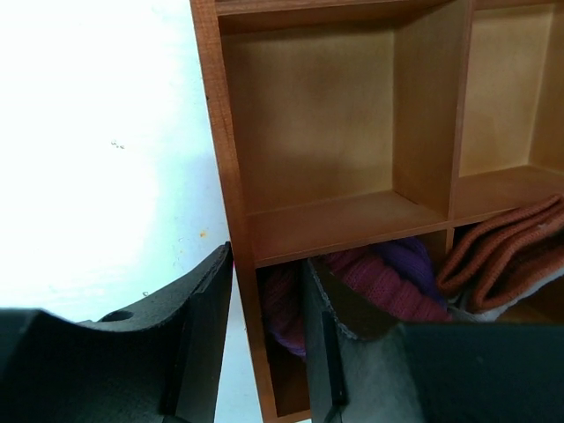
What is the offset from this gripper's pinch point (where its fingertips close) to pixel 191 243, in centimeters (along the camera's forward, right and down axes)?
(2.2, -3.8, -0.3)

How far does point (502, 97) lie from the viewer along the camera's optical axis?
6.95 inches

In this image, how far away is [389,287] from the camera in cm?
14.4

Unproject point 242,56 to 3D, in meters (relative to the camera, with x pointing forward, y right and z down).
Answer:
(0.146, -0.016, -0.067)

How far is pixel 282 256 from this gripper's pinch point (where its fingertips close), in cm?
1.8

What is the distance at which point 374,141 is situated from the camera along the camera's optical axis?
0.17 m

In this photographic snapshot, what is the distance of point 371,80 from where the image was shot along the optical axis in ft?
0.52

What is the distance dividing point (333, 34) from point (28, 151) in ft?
0.46

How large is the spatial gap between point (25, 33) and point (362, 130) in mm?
144

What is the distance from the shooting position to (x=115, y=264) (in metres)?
0.17

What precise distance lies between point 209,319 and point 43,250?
107 millimetres

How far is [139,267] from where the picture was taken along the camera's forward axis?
0.17 metres

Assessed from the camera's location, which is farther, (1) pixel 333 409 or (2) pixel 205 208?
(2) pixel 205 208

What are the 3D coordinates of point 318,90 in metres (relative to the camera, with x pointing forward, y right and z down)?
(0.157, 0.017, -0.056)

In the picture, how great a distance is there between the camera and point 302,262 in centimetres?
13.8

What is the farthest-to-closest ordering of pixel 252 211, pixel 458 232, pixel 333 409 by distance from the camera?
pixel 252 211, pixel 458 232, pixel 333 409

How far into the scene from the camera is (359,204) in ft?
0.56

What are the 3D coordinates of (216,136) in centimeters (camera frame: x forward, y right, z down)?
(11.4, -2.1, -2.6)

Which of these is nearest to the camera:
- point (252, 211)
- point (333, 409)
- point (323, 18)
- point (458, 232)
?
point (333, 409)

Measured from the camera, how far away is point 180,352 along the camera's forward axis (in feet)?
0.24

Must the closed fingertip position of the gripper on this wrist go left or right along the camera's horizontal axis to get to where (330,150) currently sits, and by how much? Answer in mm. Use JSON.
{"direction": "right", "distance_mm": 30}

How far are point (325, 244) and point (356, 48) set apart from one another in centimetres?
8.9

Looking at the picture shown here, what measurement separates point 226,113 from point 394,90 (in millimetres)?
92

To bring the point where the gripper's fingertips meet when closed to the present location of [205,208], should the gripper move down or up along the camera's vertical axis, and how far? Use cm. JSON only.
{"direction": "up", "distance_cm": 2.0}

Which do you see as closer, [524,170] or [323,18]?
[323,18]

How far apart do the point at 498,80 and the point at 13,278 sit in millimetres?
255

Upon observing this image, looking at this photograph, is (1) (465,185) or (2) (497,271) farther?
(1) (465,185)
